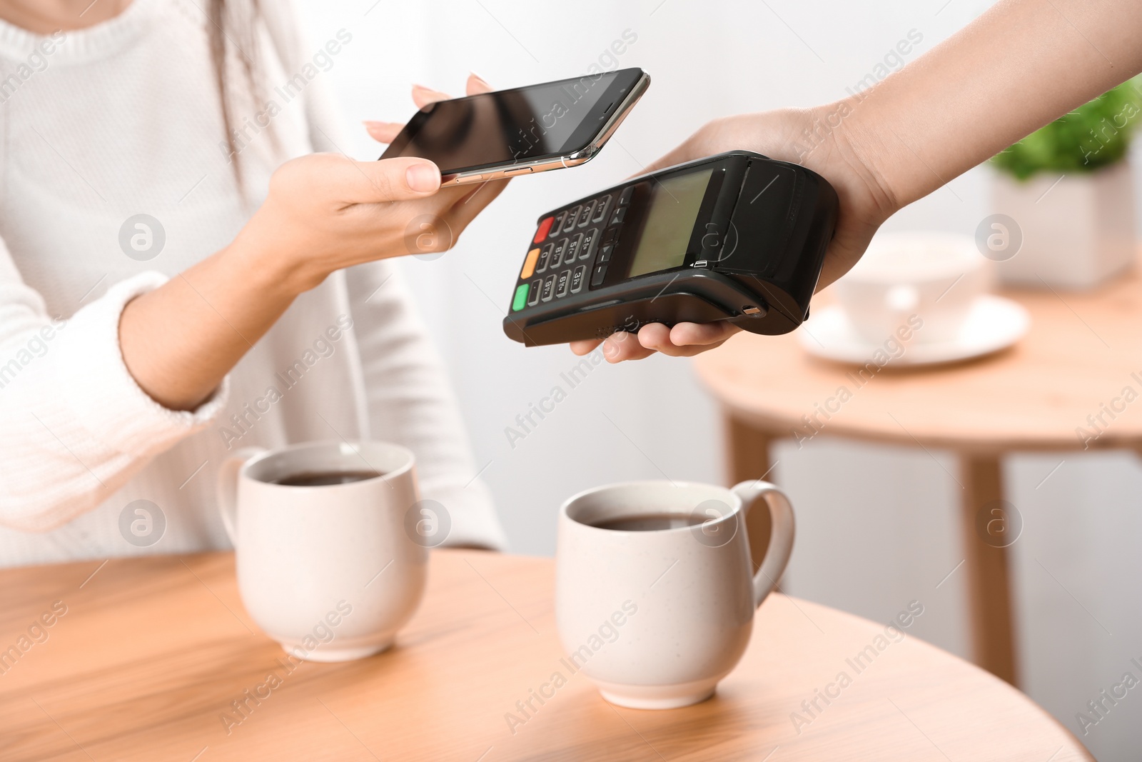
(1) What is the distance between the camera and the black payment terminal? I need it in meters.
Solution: 0.812 m
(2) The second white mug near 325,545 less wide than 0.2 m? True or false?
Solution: true
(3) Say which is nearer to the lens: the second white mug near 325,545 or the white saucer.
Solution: the second white mug
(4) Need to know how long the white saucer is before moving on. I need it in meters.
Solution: 0.181 m
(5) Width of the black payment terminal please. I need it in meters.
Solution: 0.076 m
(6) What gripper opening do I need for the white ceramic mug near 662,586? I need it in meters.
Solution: 0.115 m
